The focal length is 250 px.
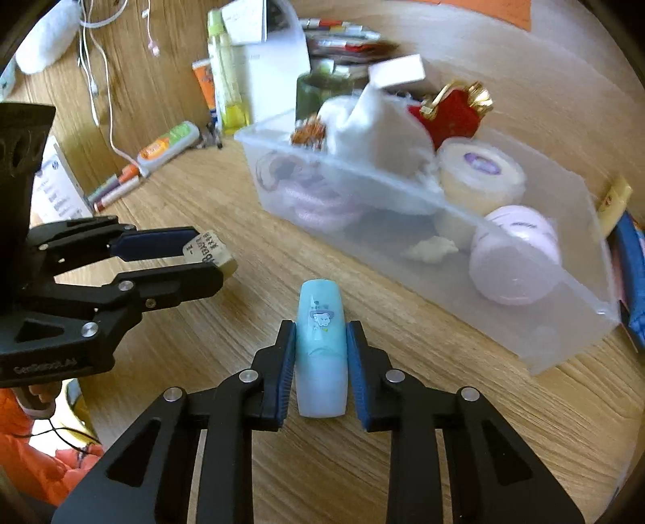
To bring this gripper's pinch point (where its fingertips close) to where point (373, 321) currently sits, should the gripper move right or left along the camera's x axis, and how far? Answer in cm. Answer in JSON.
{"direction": "right", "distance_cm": 3.1}

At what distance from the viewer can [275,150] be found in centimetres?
13.9

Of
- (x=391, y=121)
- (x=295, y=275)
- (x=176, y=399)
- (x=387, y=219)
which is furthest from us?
(x=295, y=275)

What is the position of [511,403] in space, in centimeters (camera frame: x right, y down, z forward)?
(11.5, 8.1, 9.8)

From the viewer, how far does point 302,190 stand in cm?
15.9

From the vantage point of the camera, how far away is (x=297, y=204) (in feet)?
0.57

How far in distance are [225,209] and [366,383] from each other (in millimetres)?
198

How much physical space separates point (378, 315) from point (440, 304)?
4.1 centimetres

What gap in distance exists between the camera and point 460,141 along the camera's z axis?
14.5cm

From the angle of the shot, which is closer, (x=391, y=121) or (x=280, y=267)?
(x=391, y=121)

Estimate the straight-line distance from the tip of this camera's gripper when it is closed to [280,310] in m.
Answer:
0.03

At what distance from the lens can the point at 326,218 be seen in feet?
0.54

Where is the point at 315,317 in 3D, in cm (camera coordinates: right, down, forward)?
(-0.2, 2.4, 11.7)

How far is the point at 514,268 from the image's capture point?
3.35 inches

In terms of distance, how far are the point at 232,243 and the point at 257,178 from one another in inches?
2.16

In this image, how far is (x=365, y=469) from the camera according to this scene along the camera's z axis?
9.0cm

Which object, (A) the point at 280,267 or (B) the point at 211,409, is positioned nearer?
(B) the point at 211,409

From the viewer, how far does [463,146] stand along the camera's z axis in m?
0.14

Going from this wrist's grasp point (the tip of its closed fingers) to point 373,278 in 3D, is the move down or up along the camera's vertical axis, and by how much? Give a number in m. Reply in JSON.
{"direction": "up", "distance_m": 0.029}

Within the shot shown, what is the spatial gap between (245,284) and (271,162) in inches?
3.34

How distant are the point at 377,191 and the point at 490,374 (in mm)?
125

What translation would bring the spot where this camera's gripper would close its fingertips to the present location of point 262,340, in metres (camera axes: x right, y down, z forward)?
(-0.034, 0.007, 0.009)

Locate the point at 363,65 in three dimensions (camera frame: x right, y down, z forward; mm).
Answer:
(53, -244, 224)

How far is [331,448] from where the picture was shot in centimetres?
9.9

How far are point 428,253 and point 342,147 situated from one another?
0.227 feet

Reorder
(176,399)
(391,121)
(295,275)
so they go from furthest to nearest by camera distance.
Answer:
1. (295,275)
2. (391,121)
3. (176,399)

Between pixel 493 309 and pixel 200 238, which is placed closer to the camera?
pixel 493 309
